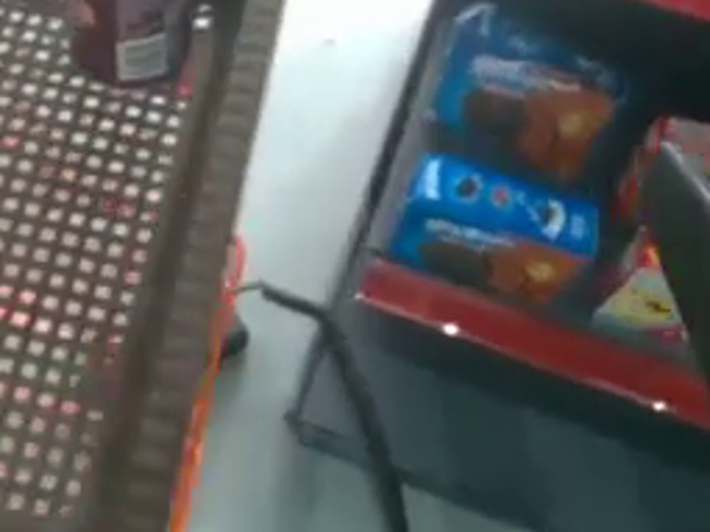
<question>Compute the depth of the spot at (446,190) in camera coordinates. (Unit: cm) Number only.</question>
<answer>69.2</answer>
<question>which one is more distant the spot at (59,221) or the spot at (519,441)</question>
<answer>spot at (519,441)</answer>
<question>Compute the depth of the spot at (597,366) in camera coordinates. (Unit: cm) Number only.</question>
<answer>79.5</answer>
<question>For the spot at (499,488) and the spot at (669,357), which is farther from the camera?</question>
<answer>spot at (499,488)</answer>
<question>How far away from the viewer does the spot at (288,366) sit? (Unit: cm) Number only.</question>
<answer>124.6</answer>
